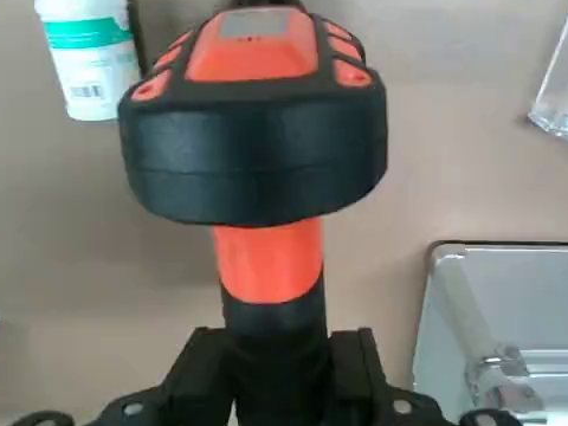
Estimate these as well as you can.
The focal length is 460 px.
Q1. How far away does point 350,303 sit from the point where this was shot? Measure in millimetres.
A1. 374 mm

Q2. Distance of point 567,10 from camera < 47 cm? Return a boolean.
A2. True

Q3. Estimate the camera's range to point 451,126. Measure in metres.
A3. 0.294 m

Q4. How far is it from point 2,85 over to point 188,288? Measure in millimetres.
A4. 191 mm

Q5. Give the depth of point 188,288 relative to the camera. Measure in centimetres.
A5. 37.6 cm

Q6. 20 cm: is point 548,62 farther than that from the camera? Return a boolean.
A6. True

